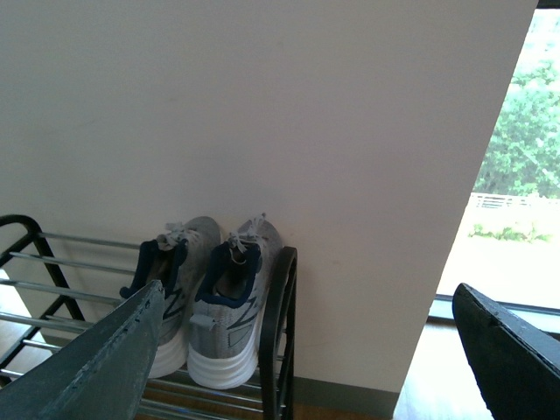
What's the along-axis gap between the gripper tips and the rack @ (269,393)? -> Roughly 20.4 centimetres.
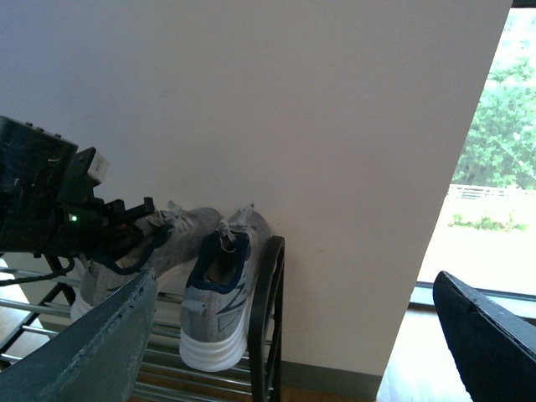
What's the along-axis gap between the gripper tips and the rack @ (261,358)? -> Roughly 20.3 centimetres.
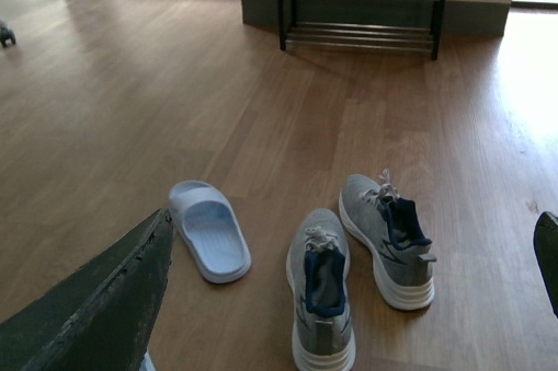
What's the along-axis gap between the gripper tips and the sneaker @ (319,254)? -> Roughly 30.1 centimetres.
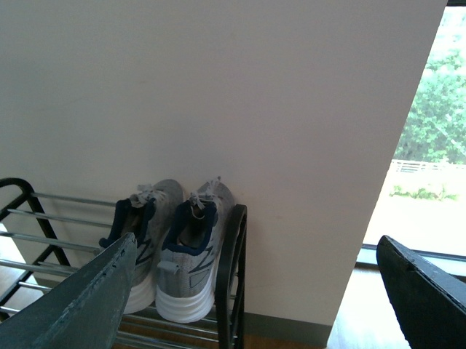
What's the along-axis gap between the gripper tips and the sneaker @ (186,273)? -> Roughly 17.7 centimetres.
